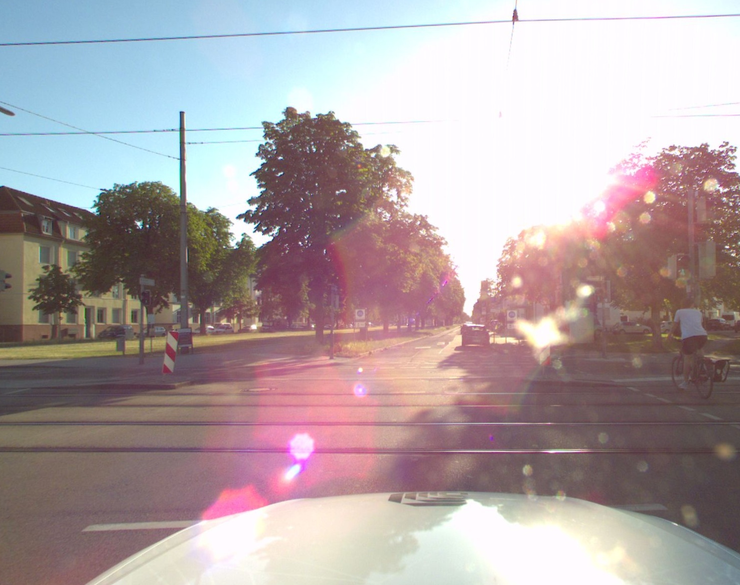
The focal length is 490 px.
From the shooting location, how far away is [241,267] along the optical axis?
59.8m

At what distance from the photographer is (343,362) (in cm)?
1941

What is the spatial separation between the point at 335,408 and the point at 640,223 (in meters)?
16.9

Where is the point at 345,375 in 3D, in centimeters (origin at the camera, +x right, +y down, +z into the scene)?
(-65, 239, 1423)

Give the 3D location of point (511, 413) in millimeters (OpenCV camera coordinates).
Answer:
(2201, 1844, 7253)

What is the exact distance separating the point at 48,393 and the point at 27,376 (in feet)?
20.4

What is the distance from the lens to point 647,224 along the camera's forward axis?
19.4m

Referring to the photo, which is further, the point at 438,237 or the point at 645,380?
the point at 438,237

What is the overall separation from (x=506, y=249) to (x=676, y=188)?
2282 centimetres

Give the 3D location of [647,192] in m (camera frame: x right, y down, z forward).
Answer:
(11.25, -3.98, 18.62)

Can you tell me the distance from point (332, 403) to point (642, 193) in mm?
17763

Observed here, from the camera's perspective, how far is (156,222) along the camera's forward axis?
51.0m

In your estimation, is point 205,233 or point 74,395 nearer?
point 74,395

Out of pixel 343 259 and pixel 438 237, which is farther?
pixel 438 237

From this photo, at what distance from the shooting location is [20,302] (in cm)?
5482

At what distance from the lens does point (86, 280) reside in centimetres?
5347

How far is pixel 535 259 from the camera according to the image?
29.8 m

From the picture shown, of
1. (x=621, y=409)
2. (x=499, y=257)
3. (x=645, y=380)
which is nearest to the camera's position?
(x=621, y=409)

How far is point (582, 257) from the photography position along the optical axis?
22897mm

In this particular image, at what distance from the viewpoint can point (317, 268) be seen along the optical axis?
98.1 ft

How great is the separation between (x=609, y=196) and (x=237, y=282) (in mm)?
49587

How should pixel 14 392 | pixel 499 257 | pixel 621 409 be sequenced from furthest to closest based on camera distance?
pixel 499 257 > pixel 14 392 > pixel 621 409

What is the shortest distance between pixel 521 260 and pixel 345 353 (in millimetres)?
17357
